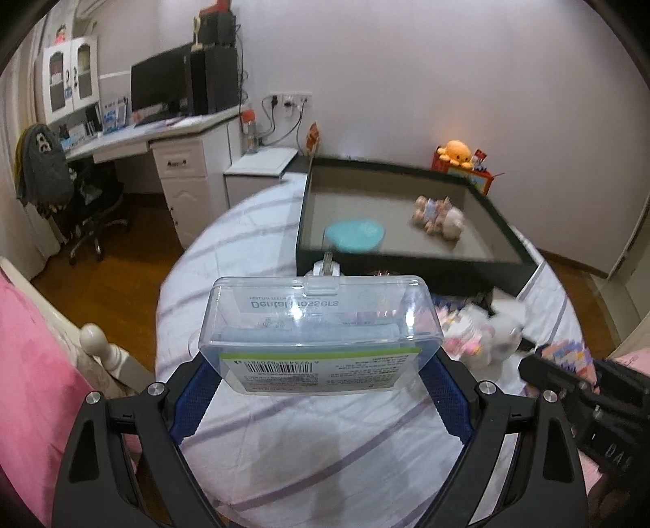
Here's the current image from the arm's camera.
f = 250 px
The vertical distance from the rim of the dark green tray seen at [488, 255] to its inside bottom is 5 cm.
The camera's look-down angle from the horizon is 43 deg.
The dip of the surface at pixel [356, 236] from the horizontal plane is 1 deg.
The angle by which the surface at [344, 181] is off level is 76 deg.
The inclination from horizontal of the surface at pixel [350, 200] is 2 deg.
